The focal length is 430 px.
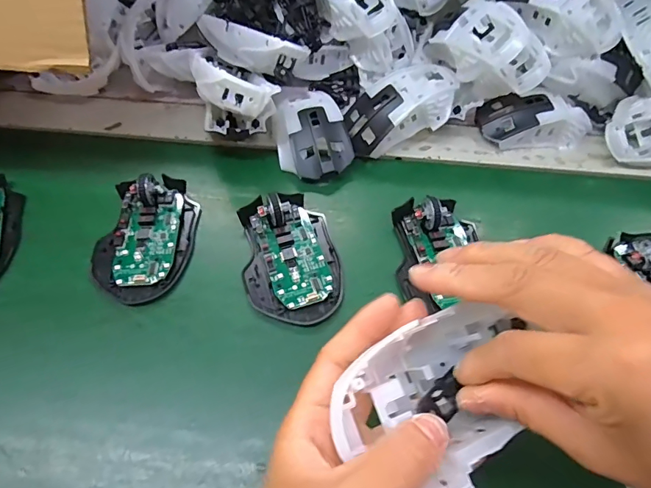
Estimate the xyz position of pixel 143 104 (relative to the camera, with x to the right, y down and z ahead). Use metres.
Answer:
(-0.186, -0.143, 0.440)

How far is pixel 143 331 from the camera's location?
305mm

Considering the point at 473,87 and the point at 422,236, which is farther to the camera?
the point at 473,87

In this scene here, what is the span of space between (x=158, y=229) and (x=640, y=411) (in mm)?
320

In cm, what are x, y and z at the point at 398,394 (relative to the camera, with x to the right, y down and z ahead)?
(3.2, 6.7, 19.0)

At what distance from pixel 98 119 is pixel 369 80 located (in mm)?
274

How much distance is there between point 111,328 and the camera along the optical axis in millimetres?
307

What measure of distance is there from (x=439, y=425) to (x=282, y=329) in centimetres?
15.3

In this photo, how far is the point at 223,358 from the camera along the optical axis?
0.962 feet

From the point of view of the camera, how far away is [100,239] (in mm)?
340

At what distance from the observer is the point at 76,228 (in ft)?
1.16

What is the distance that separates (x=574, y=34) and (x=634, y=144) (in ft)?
0.37

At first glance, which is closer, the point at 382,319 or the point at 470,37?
the point at 382,319

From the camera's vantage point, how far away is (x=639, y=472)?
0.491ft

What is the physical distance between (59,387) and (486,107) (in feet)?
1.39

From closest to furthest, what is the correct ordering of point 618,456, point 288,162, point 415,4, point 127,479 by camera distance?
point 618,456, point 127,479, point 288,162, point 415,4

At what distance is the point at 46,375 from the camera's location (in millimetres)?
289

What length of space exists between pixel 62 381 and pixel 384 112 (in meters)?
0.32

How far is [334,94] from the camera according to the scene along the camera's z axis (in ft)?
1.42

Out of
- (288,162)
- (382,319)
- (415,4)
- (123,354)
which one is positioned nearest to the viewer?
(382,319)

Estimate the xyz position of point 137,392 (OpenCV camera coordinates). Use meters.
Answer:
(-0.123, 0.098, 0.281)

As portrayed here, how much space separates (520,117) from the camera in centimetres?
39.4

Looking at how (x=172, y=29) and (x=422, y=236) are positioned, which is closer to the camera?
(x=422, y=236)
